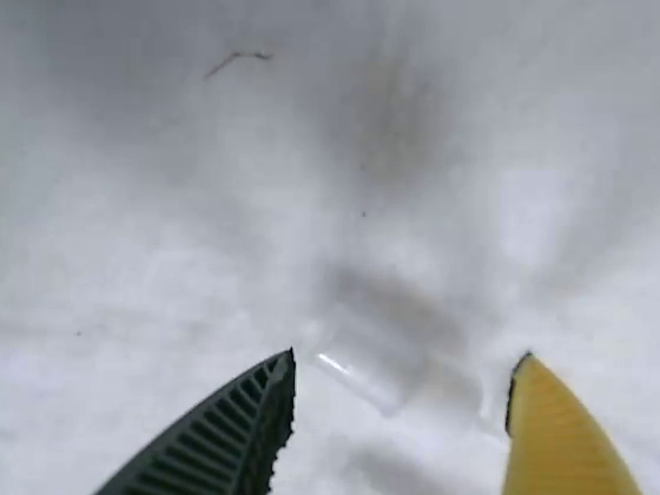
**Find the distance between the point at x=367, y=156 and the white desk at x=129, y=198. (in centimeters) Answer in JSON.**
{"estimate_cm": 6.1}

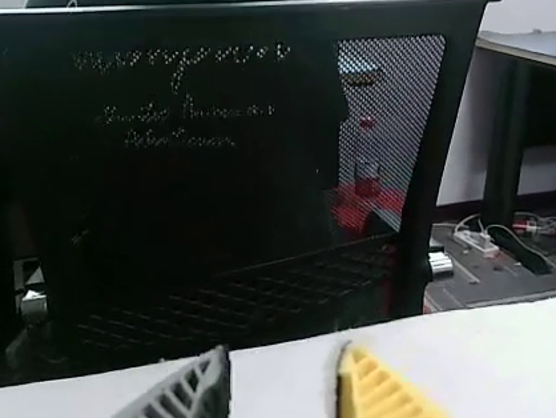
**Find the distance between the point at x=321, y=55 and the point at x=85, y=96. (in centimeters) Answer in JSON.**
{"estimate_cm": 21.3}

